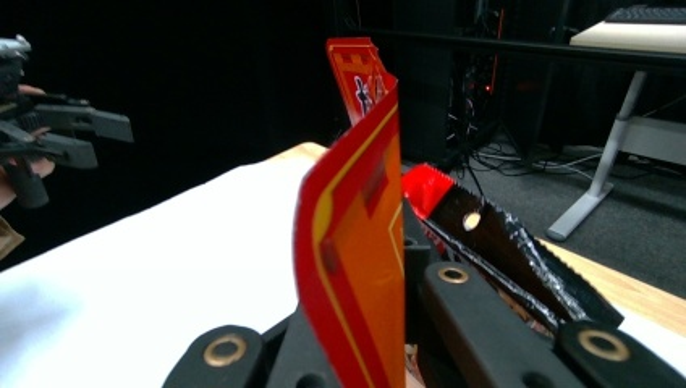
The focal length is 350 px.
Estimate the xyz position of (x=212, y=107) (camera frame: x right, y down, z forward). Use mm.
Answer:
(-485, -324, 1311)

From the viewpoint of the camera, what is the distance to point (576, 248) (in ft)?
4.39

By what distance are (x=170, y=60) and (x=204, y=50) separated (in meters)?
0.12

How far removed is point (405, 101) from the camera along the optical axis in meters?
1.65

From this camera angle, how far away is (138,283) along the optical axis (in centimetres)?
45.1

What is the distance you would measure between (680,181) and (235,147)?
2022 millimetres

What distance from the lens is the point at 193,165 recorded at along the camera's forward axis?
52.55 inches

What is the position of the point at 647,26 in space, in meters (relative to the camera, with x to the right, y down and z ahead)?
(0.911, -0.500, 1.044)

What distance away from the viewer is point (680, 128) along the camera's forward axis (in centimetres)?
128.4

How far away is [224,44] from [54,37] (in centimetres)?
48.9

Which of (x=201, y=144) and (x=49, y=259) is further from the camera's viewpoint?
(x=201, y=144)

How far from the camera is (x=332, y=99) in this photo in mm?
1699

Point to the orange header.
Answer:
(356, 243)

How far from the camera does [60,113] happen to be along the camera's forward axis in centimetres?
33.6

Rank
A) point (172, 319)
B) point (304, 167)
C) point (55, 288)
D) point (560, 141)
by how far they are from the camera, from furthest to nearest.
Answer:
point (560, 141)
point (304, 167)
point (55, 288)
point (172, 319)

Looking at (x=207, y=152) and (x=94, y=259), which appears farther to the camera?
(x=207, y=152)

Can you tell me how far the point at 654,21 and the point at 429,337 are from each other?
148.4 centimetres

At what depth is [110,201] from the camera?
117.0 cm
